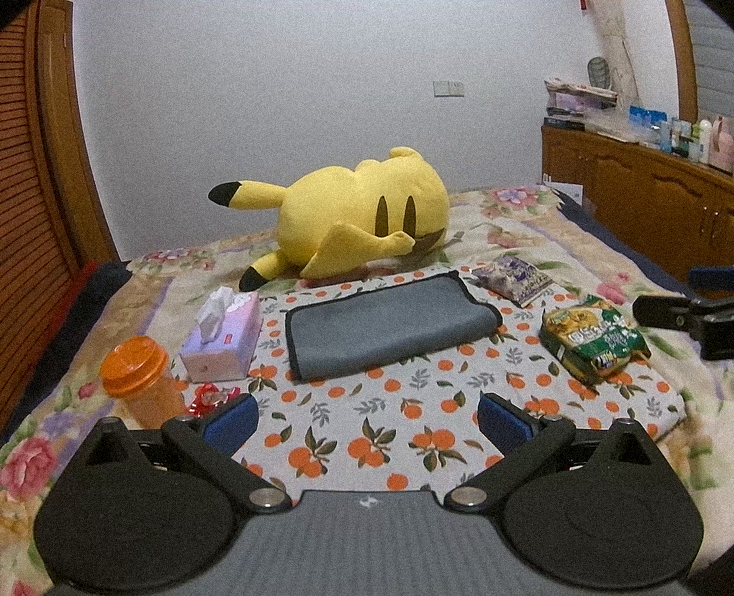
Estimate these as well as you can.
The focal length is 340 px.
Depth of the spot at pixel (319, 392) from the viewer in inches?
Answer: 16.6
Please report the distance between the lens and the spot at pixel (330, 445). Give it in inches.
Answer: 13.9
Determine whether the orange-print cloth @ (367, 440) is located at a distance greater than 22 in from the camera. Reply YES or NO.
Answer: NO
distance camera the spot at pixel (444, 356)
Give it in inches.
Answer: 17.9
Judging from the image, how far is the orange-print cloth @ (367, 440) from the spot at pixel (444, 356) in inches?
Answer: 6.5
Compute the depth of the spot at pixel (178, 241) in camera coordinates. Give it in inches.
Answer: 65.5
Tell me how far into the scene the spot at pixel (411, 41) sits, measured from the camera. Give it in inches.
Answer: 51.5
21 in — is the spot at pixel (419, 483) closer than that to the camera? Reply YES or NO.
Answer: YES
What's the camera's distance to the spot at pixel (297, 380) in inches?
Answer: 17.5
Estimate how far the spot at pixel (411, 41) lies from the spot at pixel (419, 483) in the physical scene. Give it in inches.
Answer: 73.6
